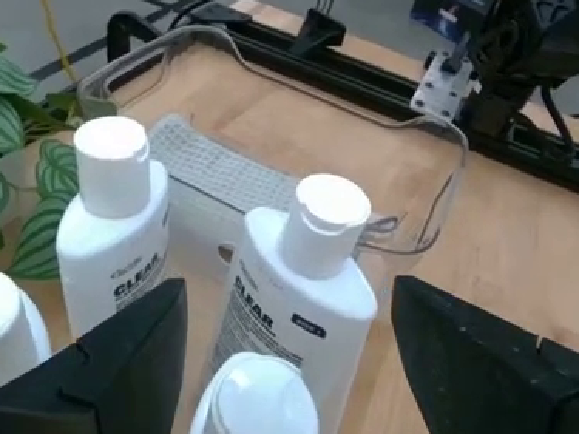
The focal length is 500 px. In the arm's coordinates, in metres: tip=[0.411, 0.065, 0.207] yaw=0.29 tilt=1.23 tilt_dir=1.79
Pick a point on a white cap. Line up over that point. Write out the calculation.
White cap: at (110, 138)
Where the gripper would land: (263, 357)
Error right in the image ≈ -0.054 m
Error up in the image ≈ 0.081 m
Image right, in the arm's axes = (cos(yaw), sin(yaw)) = (cos(0.29), sin(0.29)) = (0.958, 0.286)
Image up, in the arm's axes = (-sin(yaw), cos(yaw)) = (-0.286, 0.958)
Move = error right × image right + error up × image up = -0.054 × (0.958, 0.286) + 0.081 × (-0.286, 0.958) = (-0.075, 0.062) m
New position = tip + move = (0.411, 0.065) + (-0.075, 0.062) = (0.336, 0.127) m
Length of the move = √((-0.075)² + 0.062²) = 0.097 m
Lined up before moving (within 0.02 m)? 0.097 ≥ 0.02, so no
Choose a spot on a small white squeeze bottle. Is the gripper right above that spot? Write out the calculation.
Small white squeeze bottle: at (255, 423)
Where the gripper would land: (263, 357)
Error right in the image ≈ -0.002 m
Error up in the image ≈ -0.017 m
Image right, in the arm's axes = (cos(yaw), sin(yaw)) = (cos(0.29), sin(0.29)) = (0.958, 0.286)
Image up, in the arm's axes = (-sin(yaw), cos(yaw)) = (-0.286, 0.958)
Move = error right × image right + error up × image up = -0.002 × (0.958, 0.286) + (-0.017) × (-0.286, 0.958) = (0.003, -0.017) m
New position = tip + move = (0.411, 0.065) + (0.003, -0.017) = (0.414, 0.048) m
Length of the move = √(0.003² + (-0.017)²) = 0.017 m
Lined up (within 0.02 m)? 0.017 < 0.02, so yes
